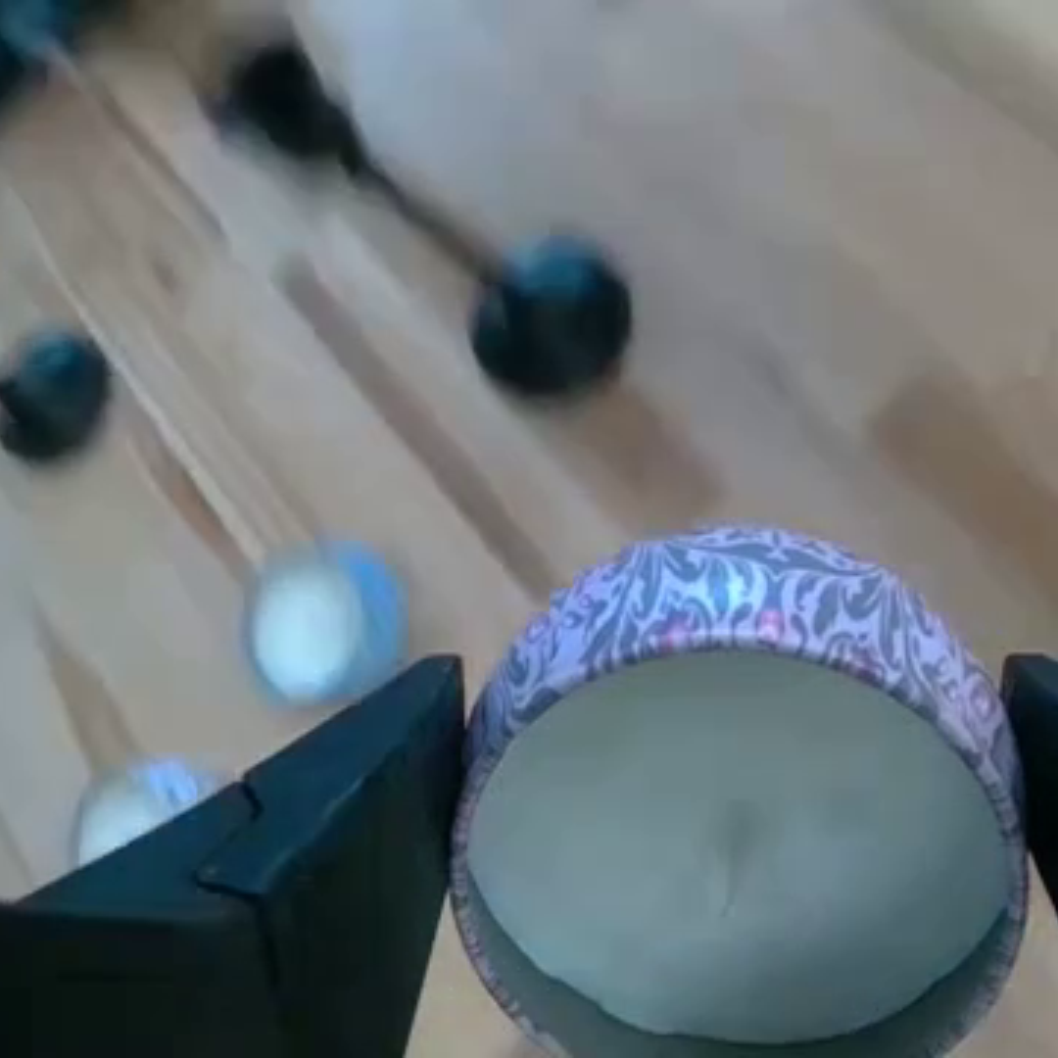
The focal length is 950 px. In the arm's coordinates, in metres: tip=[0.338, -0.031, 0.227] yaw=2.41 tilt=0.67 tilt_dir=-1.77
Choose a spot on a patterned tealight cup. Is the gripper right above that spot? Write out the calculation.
Patterned tealight cup: pixel (745, 868)
Spot straight below the gripper: (753, 690)
Gap right in the image ≈ 0.000 m
Gap up in the image ≈ -0.018 m
Image right, in the arm's axes = (cos(yaw), sin(yaw)) = (cos(2.41), sin(2.41)) = (-0.744, 0.668)
Image up, in the arm's axes = (-sin(yaw), cos(yaw)) = (-0.668, -0.744)
Move = gap right · image right + gap up · image up = 0.000 · (-0.744, 0.668) + (-0.018) · (-0.668, -0.744) = (0.012, 0.013) m
New position = tip + move = (0.338, -0.031) + (0.012, 0.013) = (0.350, -0.018) m
Length of the move = √(0.012² + 0.013²) = 0.018 m
Lined up (within 0.02 m)? 0.018 < 0.02, so yes
